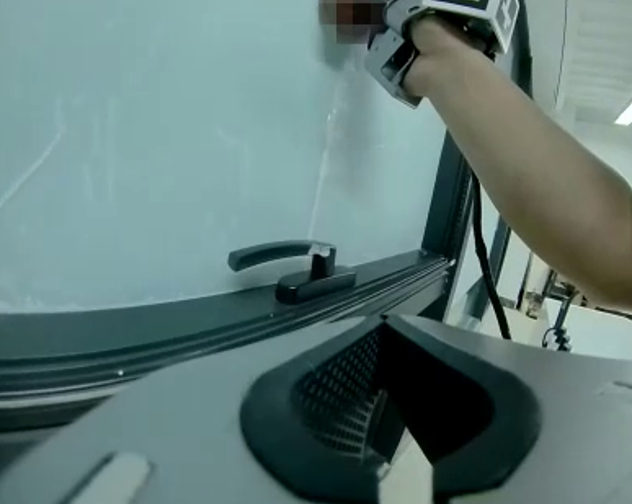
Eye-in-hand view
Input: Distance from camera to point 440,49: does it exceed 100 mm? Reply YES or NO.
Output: YES
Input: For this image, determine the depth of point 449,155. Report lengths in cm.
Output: about 52.2 cm
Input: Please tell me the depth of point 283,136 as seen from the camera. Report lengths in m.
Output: about 0.252 m
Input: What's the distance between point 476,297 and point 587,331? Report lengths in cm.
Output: about 125.3 cm
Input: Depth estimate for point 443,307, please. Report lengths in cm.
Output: about 63.4 cm
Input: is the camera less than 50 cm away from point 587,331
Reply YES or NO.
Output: NO
